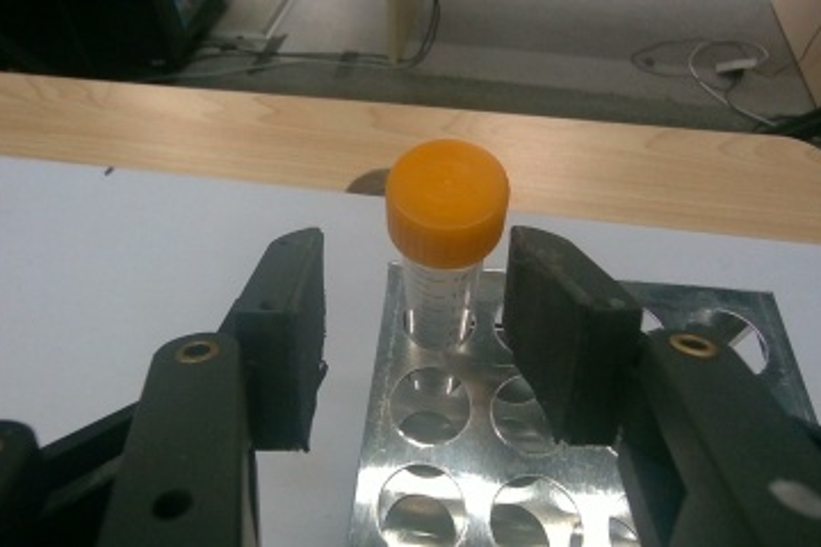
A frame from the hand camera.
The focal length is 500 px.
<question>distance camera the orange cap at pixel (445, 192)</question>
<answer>I'd say 8.1 cm.</answer>
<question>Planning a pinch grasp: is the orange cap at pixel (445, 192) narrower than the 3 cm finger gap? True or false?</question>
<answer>True.</answer>
